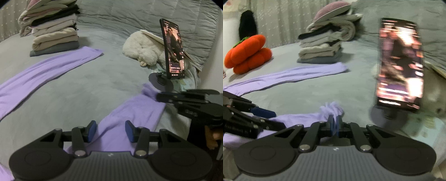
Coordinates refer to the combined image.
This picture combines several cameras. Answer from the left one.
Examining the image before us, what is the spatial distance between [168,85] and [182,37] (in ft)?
1.148

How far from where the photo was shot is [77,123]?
0.522 ft

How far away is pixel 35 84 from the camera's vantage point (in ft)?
0.644

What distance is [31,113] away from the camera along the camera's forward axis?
15.1 centimetres

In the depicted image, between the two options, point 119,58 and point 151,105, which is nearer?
point 151,105

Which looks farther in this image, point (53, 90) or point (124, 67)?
point (124, 67)

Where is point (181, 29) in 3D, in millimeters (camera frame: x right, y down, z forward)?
(363, -354, 354)

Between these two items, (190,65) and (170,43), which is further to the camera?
(190,65)

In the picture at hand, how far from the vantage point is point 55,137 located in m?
0.074

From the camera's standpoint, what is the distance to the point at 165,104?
216mm

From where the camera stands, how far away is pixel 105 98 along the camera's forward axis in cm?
20.8

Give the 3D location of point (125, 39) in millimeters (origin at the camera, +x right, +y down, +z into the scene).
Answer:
(83, -317, 496)

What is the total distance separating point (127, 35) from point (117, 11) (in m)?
0.225

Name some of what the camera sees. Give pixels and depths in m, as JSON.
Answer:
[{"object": "purple garment", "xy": [132, 111], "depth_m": 0.190}, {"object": "bed", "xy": [86, 86], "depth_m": 0.223}]

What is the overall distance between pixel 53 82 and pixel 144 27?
0.566 meters

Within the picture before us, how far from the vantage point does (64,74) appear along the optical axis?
24.2 centimetres

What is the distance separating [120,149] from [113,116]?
61 millimetres

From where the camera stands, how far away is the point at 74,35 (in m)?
0.320
